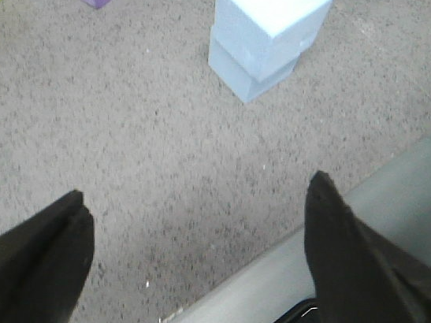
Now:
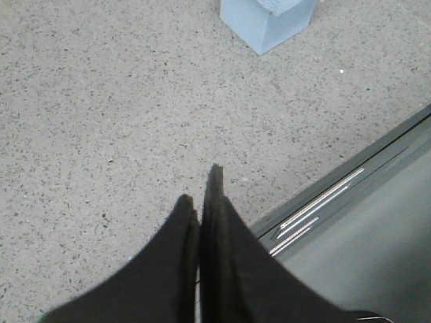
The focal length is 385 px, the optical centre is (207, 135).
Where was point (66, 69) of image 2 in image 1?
[62, 120]
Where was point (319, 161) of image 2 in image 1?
[296, 211]
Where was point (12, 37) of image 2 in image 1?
[9, 86]
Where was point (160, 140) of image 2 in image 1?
[151, 191]
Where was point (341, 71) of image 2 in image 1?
[321, 120]
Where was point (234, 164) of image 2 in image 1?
[219, 215]
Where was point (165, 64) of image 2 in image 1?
[156, 113]
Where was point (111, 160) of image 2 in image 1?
[106, 212]
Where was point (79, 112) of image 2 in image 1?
[76, 163]
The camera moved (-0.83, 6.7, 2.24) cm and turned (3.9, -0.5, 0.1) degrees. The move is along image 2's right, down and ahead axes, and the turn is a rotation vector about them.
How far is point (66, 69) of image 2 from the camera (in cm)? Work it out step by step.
In image 1: (62, 120)
Lens distortion: small
Corrected for the turn = (62, 120) rotated by (-3.9, 0.5, -0.1) degrees = (66, 146)
Disparity in y = 146 - 69 = 77 px
Pixels from centre = 146 - 135 = 11 px
Depth = (focal length · move down - pixels from centre · move ahead) / disparity = (385 · 6.7 - 11 · 2.24) / 77 = (2579.5 - 24.64) / 77 = 2554.86 / 77 = 33.2 cm
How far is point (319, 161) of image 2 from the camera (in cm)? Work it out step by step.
In image 1: (296, 211)
Lens distortion: small
Corrected for the turn = (296, 211) rotated by (-3.9, 0.5, -0.1) degrees = (301, 239)
Disparity in y = 239 - 161 = 78 px
Pixels from centre = 239 - 135 = 104 px
Depth = (focal length · move down - pixels from centre · move ahead) / disparity = (385 · 6.7 - 104 · 2.24) / 78 = (2579.5 - 232.96) / 78 = 2346.54 / 78 = 30.1 cm
